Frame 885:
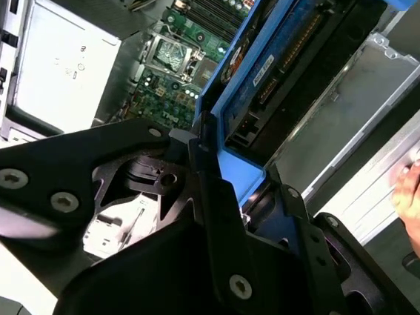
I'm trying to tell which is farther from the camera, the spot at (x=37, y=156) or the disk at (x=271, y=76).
The disk at (x=271, y=76)
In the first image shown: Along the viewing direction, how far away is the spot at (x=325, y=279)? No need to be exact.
~8 cm
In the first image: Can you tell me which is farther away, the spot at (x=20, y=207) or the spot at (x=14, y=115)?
The spot at (x=14, y=115)
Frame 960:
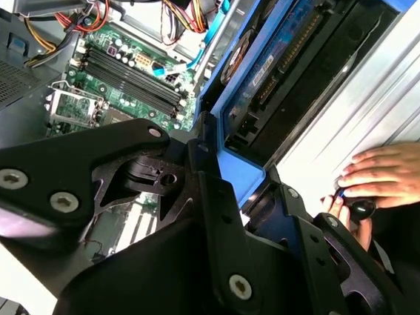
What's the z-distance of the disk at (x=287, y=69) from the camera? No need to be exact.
~12 cm
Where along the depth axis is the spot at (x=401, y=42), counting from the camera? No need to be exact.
~38 cm
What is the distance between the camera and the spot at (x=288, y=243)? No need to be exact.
~10 cm
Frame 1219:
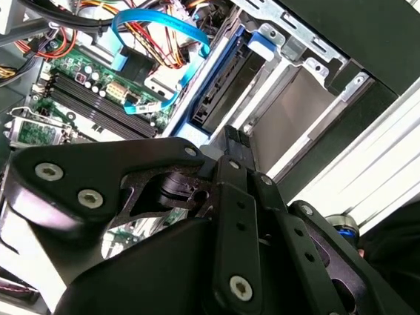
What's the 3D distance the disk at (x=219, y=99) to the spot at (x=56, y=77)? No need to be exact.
~23 cm
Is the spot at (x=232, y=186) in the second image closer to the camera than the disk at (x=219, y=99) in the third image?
Yes
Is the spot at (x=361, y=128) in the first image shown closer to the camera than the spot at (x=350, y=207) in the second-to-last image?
Yes
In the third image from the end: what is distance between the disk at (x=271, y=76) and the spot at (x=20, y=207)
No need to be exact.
~10 cm
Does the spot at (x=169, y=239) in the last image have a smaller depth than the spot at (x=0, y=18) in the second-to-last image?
Yes
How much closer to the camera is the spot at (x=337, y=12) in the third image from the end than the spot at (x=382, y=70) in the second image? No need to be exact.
29 cm
